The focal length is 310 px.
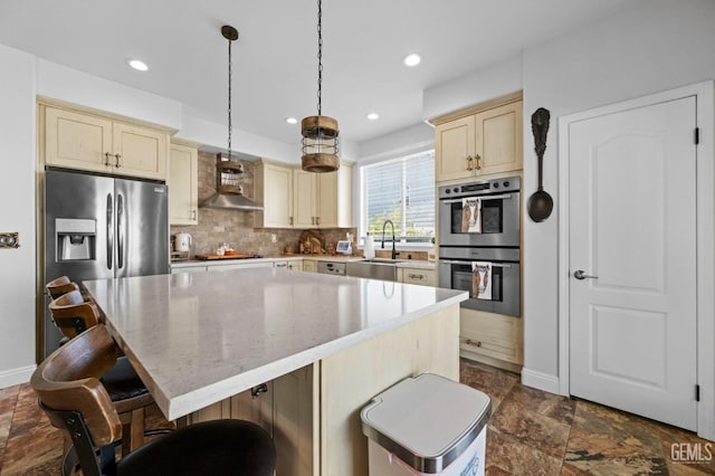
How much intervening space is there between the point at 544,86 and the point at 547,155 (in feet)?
1.76

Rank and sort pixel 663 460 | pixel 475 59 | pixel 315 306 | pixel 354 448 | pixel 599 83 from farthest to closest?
1. pixel 475 59
2. pixel 599 83
3. pixel 663 460
4. pixel 315 306
5. pixel 354 448

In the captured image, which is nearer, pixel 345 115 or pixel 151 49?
pixel 151 49

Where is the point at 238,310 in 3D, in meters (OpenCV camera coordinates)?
(-0.44, 0.26, 1.15)

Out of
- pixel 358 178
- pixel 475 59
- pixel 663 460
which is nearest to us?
pixel 663 460

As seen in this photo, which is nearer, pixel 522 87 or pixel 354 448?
pixel 354 448

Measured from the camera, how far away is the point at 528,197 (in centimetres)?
247

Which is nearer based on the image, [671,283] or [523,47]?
[671,283]

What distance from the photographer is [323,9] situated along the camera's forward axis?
2.03 metres

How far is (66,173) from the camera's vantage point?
2.62 meters

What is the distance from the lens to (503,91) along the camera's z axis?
8.54ft

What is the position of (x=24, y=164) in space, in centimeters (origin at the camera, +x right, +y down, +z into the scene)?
(-269, -59, 253)

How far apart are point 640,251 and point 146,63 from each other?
3.94m

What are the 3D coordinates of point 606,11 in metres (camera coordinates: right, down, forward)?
(1.64, -1.49, 2.06)

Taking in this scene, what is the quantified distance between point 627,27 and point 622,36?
5cm

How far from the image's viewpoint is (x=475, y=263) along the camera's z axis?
2.83 m

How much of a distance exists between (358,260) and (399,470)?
318 cm

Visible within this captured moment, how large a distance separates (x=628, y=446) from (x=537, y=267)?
1161mm

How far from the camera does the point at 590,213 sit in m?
2.18

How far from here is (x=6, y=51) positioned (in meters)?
2.43

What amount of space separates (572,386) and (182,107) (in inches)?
178

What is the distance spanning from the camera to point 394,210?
4.40 metres

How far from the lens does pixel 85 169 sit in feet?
9.35
